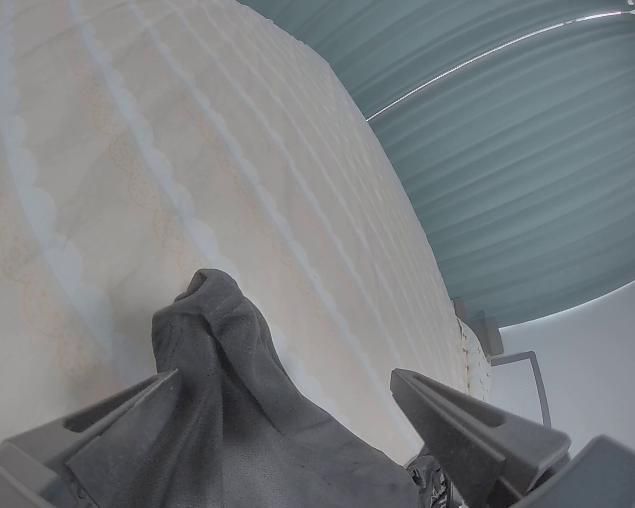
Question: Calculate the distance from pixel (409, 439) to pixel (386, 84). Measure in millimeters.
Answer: 1458 millimeters

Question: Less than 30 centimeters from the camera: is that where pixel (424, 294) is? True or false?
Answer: False

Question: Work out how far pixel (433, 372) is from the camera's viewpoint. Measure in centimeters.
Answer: 48.2 centimeters

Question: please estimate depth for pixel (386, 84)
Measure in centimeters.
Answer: 107.2 centimeters

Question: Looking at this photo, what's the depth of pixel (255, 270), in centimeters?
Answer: 15.8 centimeters

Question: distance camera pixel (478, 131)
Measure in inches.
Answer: 40.2 inches

